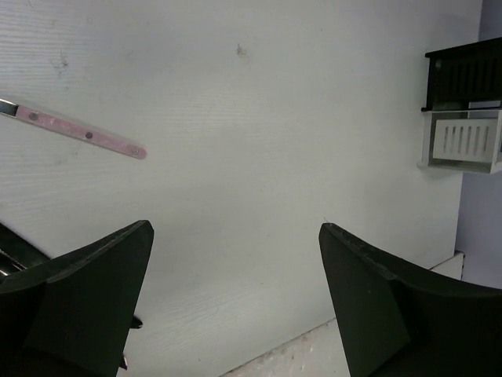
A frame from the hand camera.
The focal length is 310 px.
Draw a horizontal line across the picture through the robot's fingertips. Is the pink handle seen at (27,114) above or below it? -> above
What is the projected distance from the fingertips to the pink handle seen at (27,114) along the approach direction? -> approx. 141 mm
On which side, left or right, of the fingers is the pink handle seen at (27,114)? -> left
